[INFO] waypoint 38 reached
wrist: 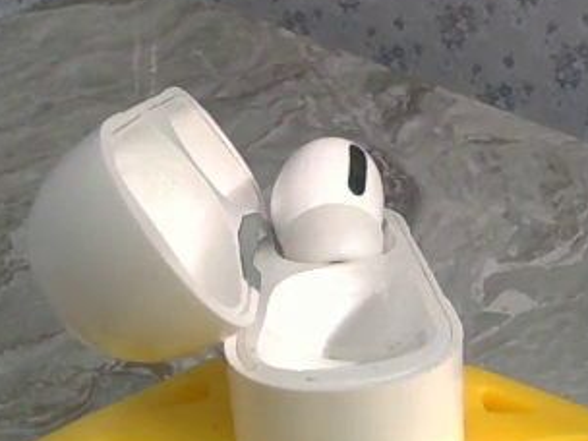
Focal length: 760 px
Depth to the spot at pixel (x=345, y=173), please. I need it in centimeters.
9.1 cm
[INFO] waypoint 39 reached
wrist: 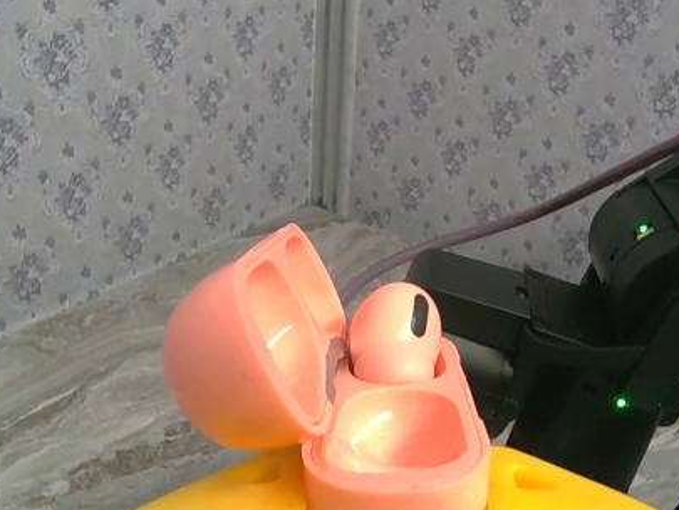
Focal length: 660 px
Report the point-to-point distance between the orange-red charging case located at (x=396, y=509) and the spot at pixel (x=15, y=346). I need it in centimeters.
61.0 cm
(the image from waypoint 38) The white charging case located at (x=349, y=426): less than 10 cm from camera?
yes
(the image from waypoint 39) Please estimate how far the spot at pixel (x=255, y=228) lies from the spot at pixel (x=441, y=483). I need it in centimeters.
79.3 cm
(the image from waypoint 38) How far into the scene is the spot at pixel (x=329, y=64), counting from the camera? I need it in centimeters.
68.6 cm
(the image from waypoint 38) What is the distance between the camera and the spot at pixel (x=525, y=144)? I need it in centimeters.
61.9 cm
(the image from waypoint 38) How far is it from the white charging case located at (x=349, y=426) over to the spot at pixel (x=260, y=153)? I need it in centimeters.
51.0 cm
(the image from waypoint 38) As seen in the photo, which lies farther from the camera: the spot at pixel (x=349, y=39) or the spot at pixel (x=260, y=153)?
the spot at pixel (x=349, y=39)
